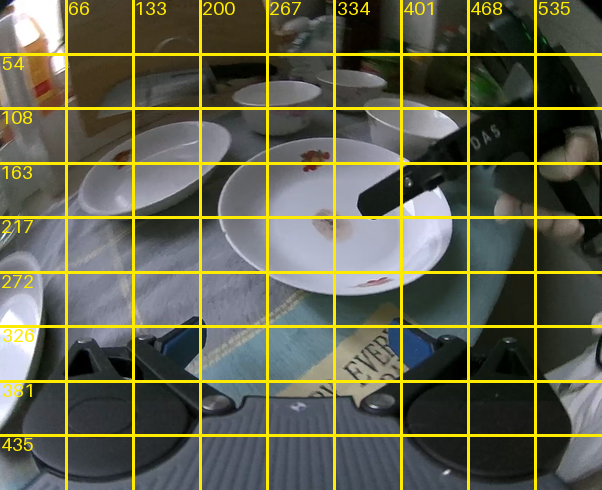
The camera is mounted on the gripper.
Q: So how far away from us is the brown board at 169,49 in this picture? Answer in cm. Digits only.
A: 29.8
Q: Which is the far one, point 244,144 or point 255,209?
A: point 244,144
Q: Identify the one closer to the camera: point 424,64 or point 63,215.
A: point 63,215
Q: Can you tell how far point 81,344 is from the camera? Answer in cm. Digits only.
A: 7.3
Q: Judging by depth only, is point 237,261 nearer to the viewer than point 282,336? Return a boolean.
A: false
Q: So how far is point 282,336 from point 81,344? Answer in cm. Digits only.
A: 11.7
